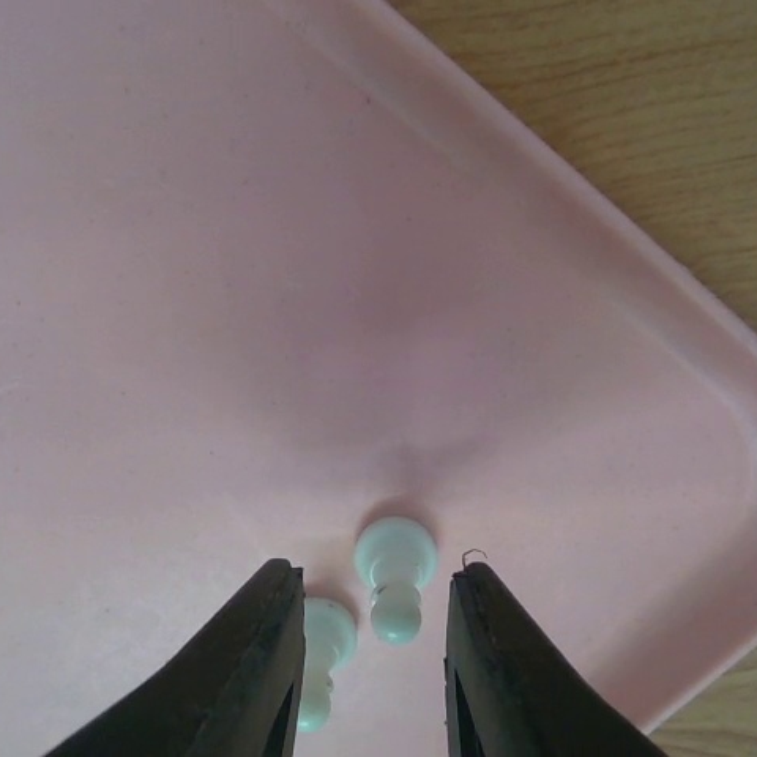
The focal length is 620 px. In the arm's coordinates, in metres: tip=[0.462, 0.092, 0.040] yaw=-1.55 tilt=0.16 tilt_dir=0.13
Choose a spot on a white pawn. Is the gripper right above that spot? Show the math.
White pawn: pixel (396, 551)
Spot straight below the gripper: (384, 523)
Gap right in the picture ≈ 0.003 m
Gap up in the picture ≈ -0.004 m
Picture right, in the arm's axes = (cos(yaw), sin(yaw)) = (cos(-1.55), sin(-1.55)) = (0.021, -1.000)
Picture up, in the arm's axes = (-sin(yaw), cos(yaw)) = (1.000, 0.021)
Move = gap right * picture right + gap up * picture up = 0.003 * (0.021, -1.000) + (-0.004) * (1.000, 0.021) = (-0.004, -0.003) m
New position = tip + move = (0.462, 0.092) + (-0.004, -0.003) = (0.458, 0.089) m
Length of the move = sqrt((-0.004)^2 + (-0.003)^2) = 0.005 m
Lined up (within 0.02 m)? 0.005 < 0.02, so yes
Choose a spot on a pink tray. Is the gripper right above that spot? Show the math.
Pink tray: pixel (235, 284)
Spot straight below the gripper: (384, 523)
Gap right in the picture ≈ -0.026 m
Gap up in the picture ≈ 0.045 m
Picture right, in the arm's axes = (cos(yaw), sin(yaw)) = (cos(-1.55), sin(-1.55)) = (0.021, -1.000)
Picture up, in the arm's axes = (-sin(yaw), cos(yaw)) = (1.000, 0.021)
Move = gap right * picture right + gap up * picture up = -0.026 * (0.021, -1.000) + 0.045 * (1.000, 0.021) = (0.044, 0.027) m
New position = tip + move = (0.462, 0.092) + (0.044, 0.027) = (0.506, 0.119) m
Length of the move = sqrt(0.044^2 + 0.027^2) = 0.052 m
Lined up (within 0.02 m)? 0.052 >= 0.02, so no
